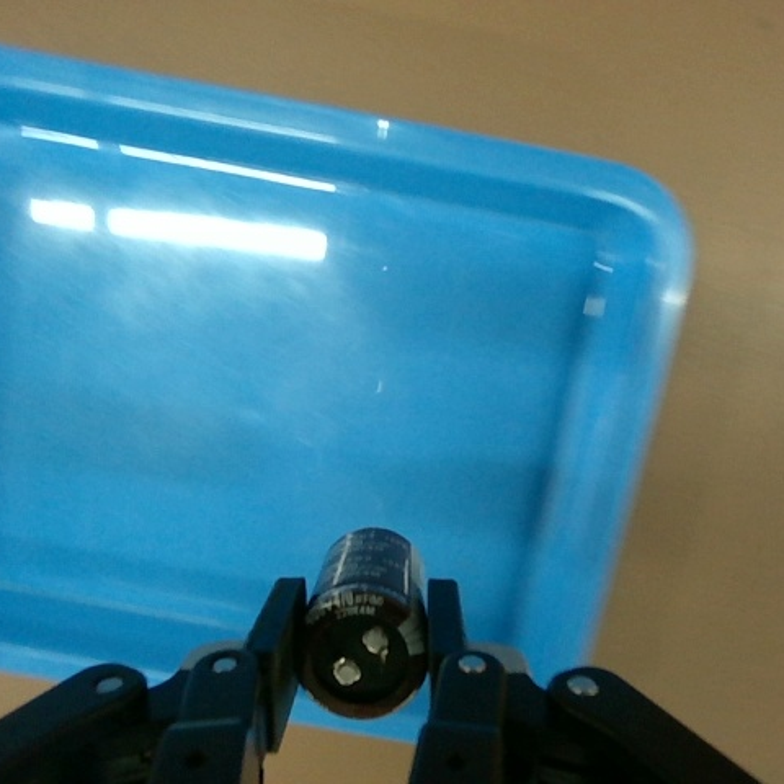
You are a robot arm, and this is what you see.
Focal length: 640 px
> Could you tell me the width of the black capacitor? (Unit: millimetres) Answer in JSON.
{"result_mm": 26}
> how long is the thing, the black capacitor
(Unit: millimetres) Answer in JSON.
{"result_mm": 46}
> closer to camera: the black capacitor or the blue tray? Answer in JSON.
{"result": "black capacitor"}
